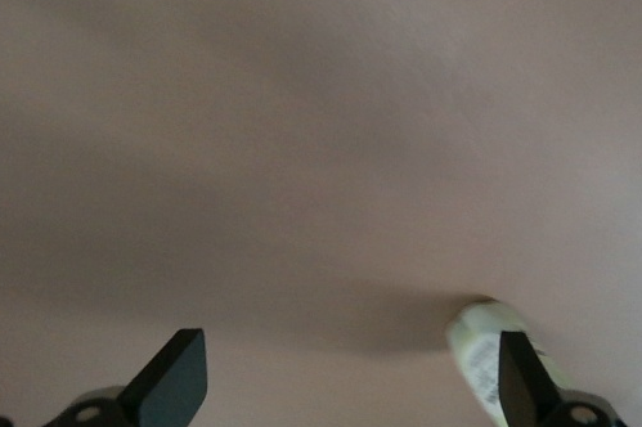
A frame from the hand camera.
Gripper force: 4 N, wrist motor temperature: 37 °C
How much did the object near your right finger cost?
I can't tell its price from a photo.
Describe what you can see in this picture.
Two dark gripper fingers reach in from the bottom of the view over a plain pinkish-beige surface, and a pale whitish-green object with printed markings lies partly behind the right finger, casting a shadow to the left.
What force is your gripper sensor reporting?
My gripper sensor is reporting a force of 4 N.
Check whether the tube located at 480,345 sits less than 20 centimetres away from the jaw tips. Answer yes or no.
no
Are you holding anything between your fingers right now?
No, the space between my fingers is empty, though a pale object is partly hidden behind the right one.
